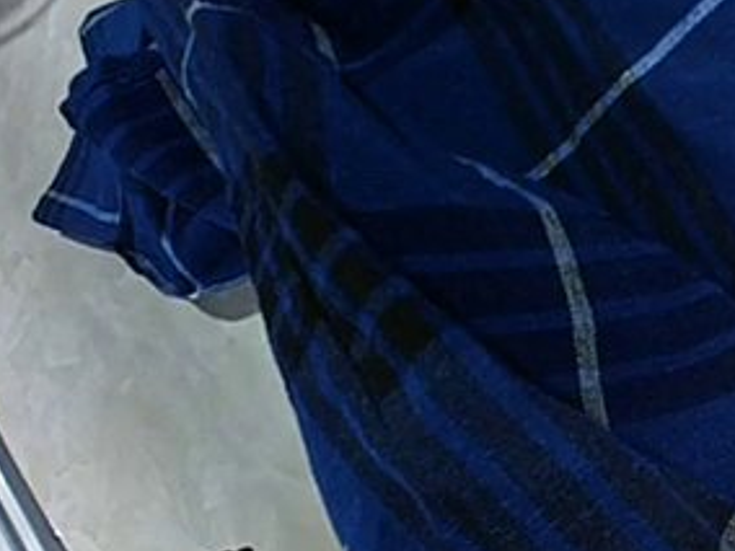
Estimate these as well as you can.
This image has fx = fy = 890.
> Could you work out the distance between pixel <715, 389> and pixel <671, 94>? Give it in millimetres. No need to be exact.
61 mm.
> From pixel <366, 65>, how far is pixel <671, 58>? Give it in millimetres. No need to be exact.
79 mm.
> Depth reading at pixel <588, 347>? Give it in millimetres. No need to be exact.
128 mm.
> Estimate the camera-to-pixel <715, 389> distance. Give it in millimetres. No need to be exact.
124 mm.
